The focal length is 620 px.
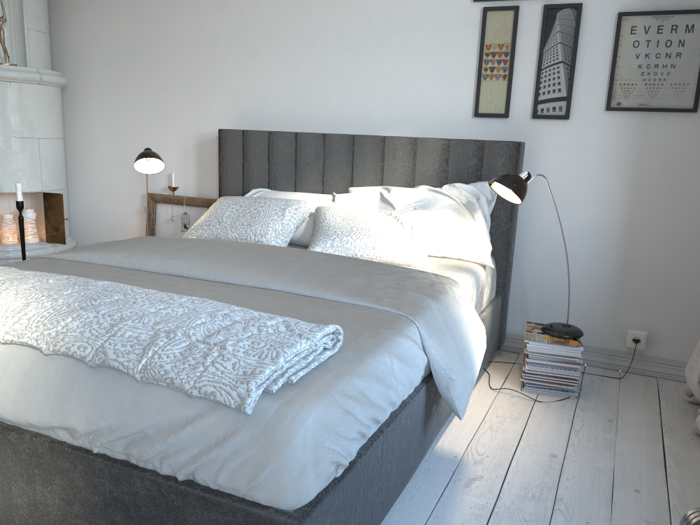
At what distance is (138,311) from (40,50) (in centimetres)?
293

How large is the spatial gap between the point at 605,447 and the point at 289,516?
4.73 ft

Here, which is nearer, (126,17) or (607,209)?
(607,209)

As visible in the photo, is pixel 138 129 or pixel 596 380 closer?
pixel 596 380

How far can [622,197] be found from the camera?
286 centimetres

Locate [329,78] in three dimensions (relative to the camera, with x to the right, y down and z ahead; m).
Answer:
(-0.11, -0.99, 3.35)

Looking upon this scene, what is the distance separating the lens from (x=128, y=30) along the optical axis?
12.6 feet

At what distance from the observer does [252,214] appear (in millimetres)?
2746

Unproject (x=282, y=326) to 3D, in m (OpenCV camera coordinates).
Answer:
(-0.16, 0.15, 1.47)

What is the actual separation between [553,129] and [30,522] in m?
2.58

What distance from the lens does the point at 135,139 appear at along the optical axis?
3960mm

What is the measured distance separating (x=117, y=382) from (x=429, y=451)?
1.17 m

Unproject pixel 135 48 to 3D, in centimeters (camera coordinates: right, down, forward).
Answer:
(-133, -132, 384)

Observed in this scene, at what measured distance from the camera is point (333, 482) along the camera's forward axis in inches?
52.0

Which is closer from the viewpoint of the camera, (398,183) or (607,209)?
(607,209)

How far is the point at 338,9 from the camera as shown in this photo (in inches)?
128

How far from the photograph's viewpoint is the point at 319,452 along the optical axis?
4.06 feet

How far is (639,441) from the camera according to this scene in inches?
88.3

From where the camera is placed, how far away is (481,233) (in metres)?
2.74

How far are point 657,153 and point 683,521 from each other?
5.57 feet

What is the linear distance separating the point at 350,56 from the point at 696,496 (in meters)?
2.51

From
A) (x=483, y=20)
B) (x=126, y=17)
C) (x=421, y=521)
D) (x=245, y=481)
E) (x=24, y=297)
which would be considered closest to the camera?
(x=245, y=481)

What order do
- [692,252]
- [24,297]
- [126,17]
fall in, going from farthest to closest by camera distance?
[126,17], [692,252], [24,297]
